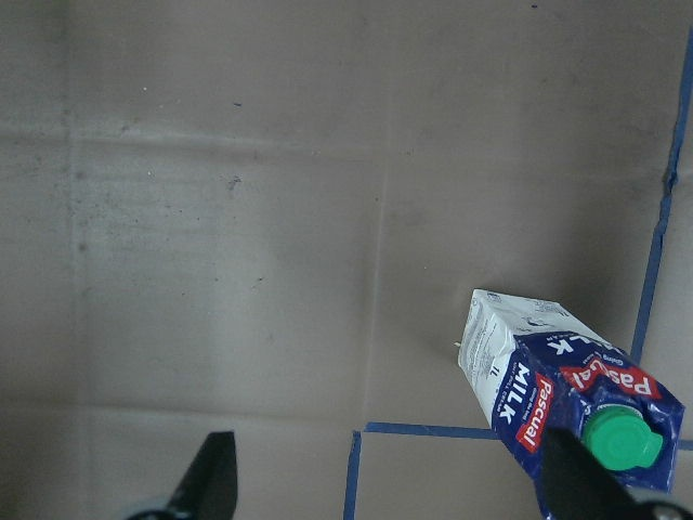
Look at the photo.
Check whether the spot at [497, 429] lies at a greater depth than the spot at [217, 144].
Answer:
No
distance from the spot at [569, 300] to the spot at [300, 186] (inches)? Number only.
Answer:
9.7
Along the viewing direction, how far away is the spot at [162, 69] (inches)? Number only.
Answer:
15.3
